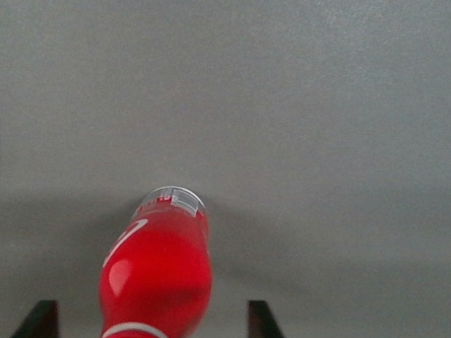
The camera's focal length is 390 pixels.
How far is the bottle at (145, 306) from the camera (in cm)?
15.1
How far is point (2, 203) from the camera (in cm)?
28.7
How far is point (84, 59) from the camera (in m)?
0.268
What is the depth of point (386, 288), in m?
0.289
